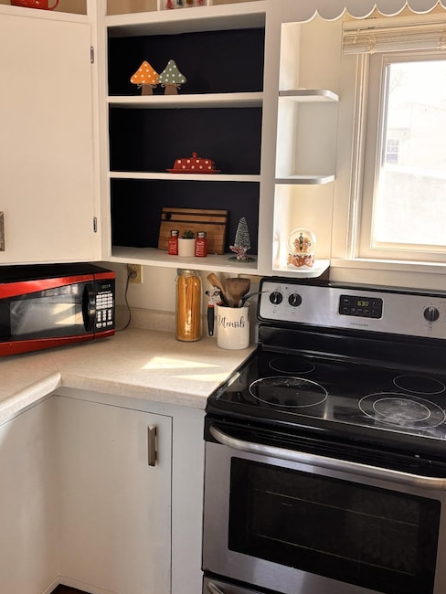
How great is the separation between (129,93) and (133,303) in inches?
33.0

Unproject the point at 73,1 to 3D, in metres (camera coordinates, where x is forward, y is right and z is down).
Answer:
(2.21, -0.58, -1.15)

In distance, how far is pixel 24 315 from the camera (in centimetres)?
199

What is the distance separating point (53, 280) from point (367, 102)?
1.25 metres

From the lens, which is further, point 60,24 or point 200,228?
point 200,228

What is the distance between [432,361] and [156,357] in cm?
92

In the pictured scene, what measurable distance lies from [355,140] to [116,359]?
1.13 m

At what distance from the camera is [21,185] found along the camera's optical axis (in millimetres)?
1929

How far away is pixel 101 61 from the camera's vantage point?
197 cm

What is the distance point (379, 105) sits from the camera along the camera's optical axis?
2018 millimetres

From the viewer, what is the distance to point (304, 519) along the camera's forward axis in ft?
5.34

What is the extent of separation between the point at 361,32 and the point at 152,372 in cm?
132

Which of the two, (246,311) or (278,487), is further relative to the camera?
(246,311)

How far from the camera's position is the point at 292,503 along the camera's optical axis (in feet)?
5.38

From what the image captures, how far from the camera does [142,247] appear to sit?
2.36m

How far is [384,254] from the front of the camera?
2.12 metres

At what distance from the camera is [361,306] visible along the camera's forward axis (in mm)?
2015

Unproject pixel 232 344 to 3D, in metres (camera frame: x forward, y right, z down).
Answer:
(2.15, 0.03, 0.17)

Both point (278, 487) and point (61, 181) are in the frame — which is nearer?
point (278, 487)

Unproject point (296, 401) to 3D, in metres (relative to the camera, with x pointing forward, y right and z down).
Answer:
(1.74, 0.21, 0.30)

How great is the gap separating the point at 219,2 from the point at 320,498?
1663 mm
